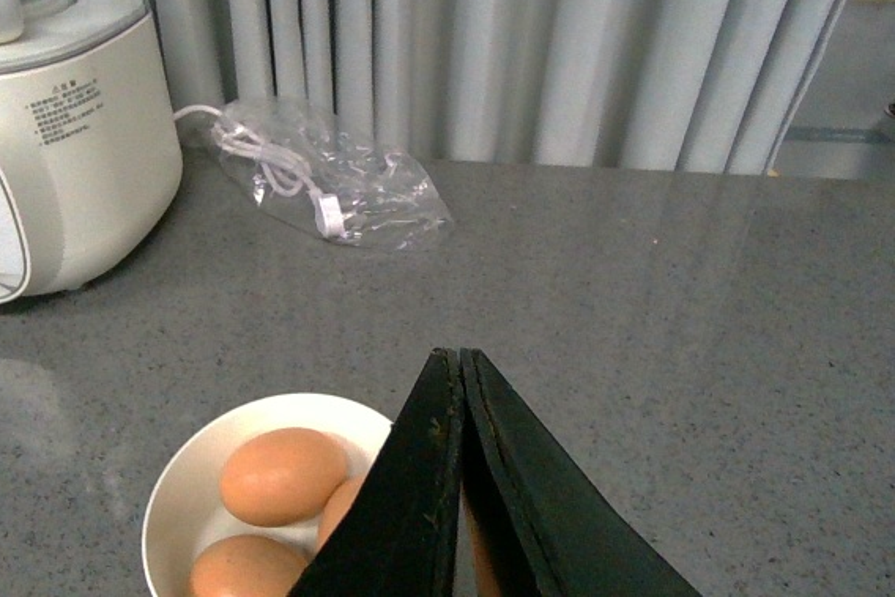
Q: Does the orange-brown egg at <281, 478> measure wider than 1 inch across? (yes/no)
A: yes
